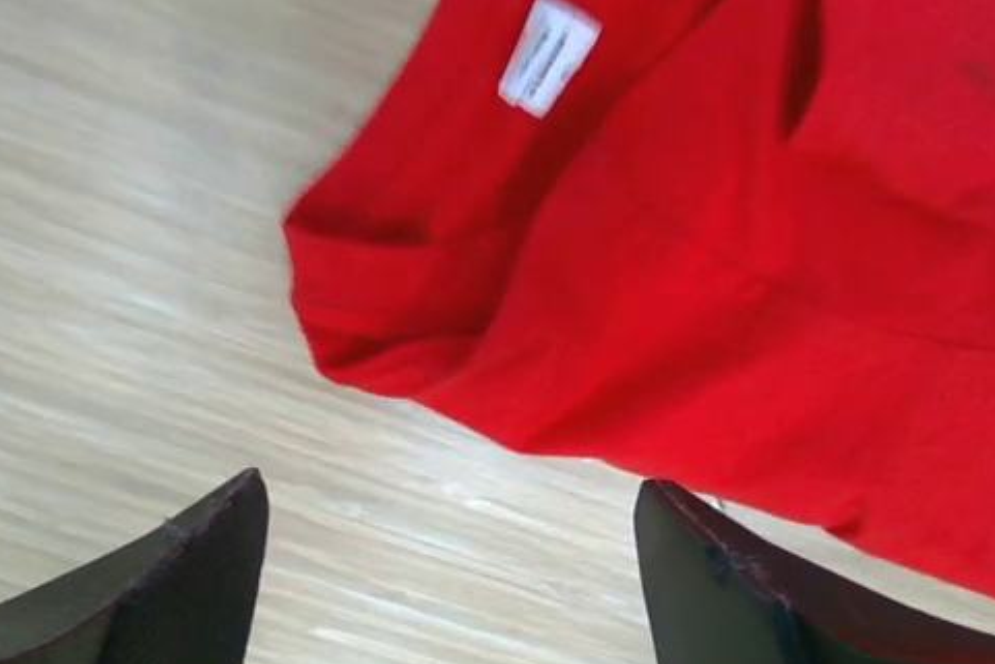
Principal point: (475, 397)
1. Using camera axes x forward, y left, z up, what displacement in inches would take the gripper's fingertips to the white neck label?
(2.2, -1.0, 4.3)
